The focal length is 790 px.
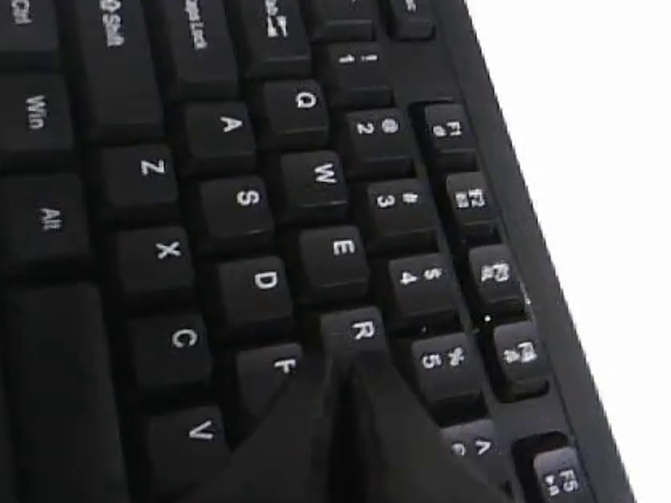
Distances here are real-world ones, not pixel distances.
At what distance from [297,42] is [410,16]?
0.033m

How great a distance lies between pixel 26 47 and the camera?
169 millimetres

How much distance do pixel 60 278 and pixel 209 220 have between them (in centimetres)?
3.2

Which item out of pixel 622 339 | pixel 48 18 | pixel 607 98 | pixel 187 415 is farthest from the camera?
pixel 607 98

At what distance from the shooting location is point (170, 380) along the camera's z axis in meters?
0.154

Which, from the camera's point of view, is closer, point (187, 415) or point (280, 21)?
point (187, 415)

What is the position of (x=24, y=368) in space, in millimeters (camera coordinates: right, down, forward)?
(-58, 22, 149)

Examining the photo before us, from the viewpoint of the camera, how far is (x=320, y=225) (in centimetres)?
17.8

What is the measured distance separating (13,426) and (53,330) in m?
0.019

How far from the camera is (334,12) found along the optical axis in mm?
196

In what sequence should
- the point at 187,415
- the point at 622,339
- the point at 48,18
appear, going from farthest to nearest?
the point at 622,339, the point at 48,18, the point at 187,415

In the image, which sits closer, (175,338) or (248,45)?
(175,338)

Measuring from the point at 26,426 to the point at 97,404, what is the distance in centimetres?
1.3

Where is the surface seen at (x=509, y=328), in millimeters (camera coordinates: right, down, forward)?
(40, 17, 181)

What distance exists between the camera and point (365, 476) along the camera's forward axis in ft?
0.288

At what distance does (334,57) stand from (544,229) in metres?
0.078

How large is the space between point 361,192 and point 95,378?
2.80 inches

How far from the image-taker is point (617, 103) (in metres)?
0.247

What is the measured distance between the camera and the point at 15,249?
155 mm

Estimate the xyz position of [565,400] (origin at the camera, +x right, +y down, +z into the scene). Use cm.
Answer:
(5.3, 3.4, 18.3)

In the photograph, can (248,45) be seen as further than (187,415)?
Yes

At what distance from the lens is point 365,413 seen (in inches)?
3.76

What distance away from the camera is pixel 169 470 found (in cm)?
14.9
